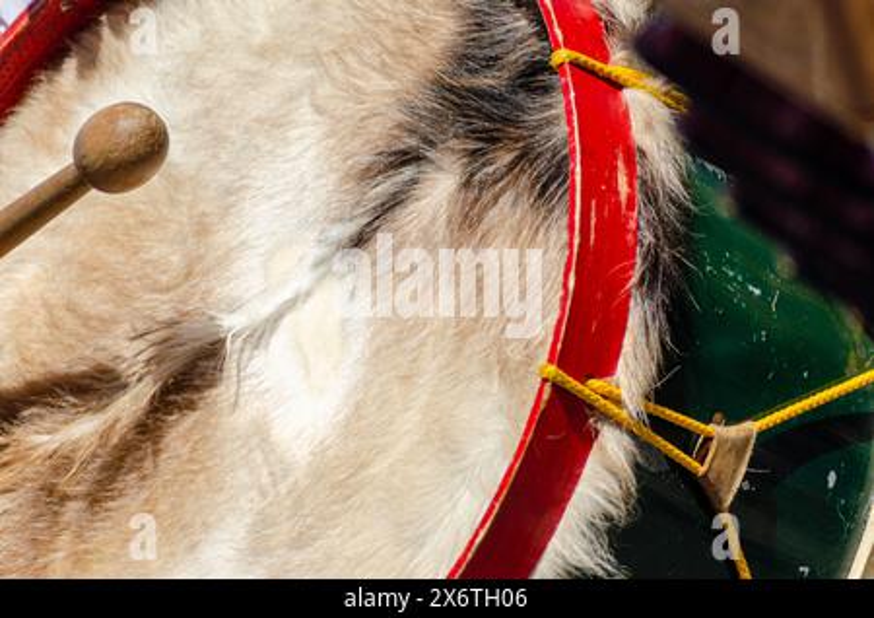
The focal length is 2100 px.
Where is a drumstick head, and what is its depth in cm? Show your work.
Location: (121, 148)
Opposite edges: (80, 171), (162, 121)
Span in pixels = √((162 − 80)² + (171 − 121)²) = 96 px
Actual span ≈ 4.0 cm
Depth = focal length × actual span ÷ span in pixels = 2100 × 4.0 ÷ 96 = 87.5 cm
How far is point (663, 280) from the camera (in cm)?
87.2
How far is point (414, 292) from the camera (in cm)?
89.8
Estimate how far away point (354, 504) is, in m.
0.877
